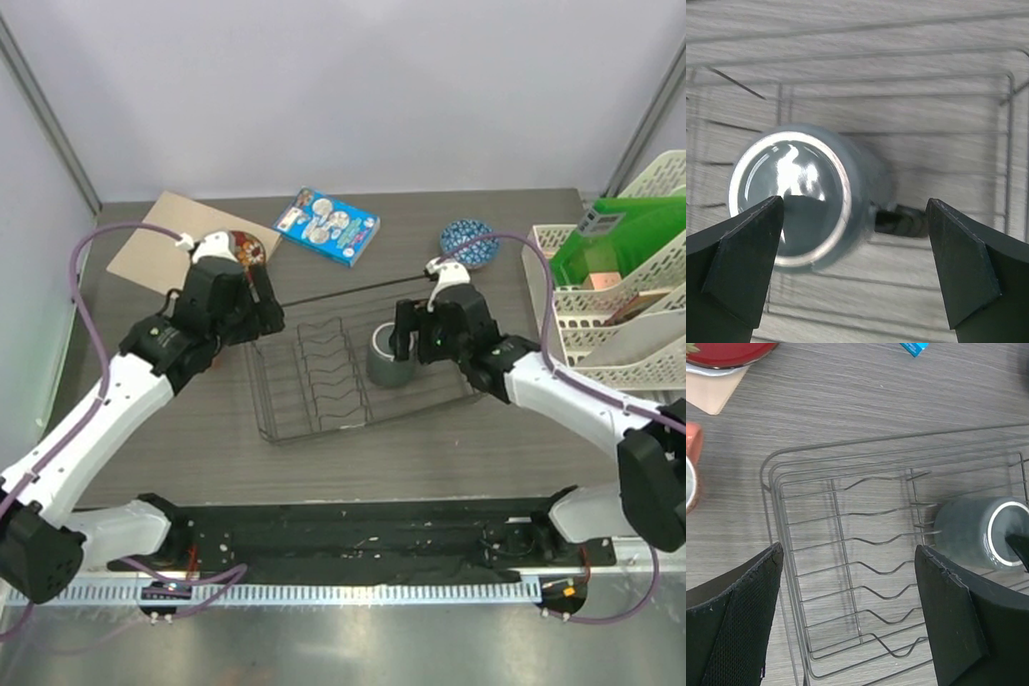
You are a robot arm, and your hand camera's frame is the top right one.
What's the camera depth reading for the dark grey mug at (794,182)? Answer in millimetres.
The dark grey mug at (794,182) sits about 148 millimetres away.
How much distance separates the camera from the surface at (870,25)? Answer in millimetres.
253 millimetres or so.
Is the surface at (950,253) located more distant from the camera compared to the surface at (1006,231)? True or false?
False.
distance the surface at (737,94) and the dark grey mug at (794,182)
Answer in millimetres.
About 184 millimetres, straight-line.
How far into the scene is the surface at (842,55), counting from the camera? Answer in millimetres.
Around 259 millimetres.
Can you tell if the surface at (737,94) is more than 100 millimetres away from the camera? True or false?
True.
